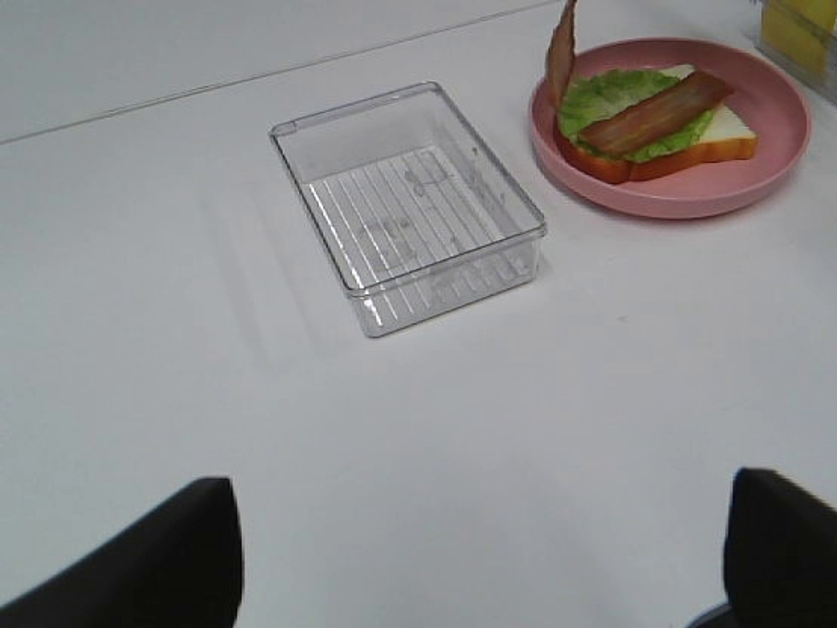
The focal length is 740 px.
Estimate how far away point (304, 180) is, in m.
0.576
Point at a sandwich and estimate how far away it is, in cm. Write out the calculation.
Pixel: (642, 124)
Edge pixels: (547, 69), (719, 161)
Span in the image = √((719 - 547)² + (161 - 69)²) = 195 px
True span ≈ 14.9 cm
Distance from the camera = focal length × true span / span in the image = 740 × 14.9 / 195 = 56.5 cm
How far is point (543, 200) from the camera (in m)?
0.554
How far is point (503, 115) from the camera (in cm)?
62.6
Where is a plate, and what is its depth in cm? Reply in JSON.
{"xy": [766, 98], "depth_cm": 59.4}
